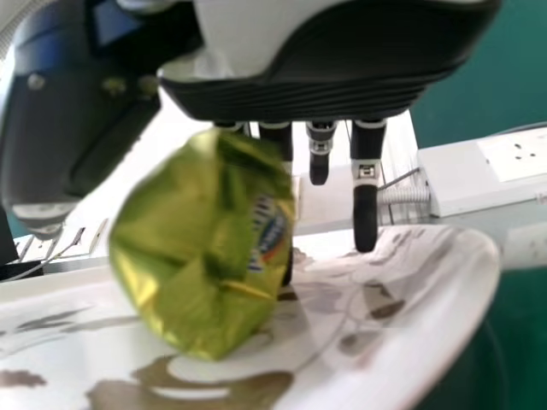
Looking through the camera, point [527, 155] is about 35.8 cm away.
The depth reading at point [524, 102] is 42.6 cm.
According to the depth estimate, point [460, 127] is 46.8 cm from the camera.
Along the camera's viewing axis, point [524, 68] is 42.1 cm out.
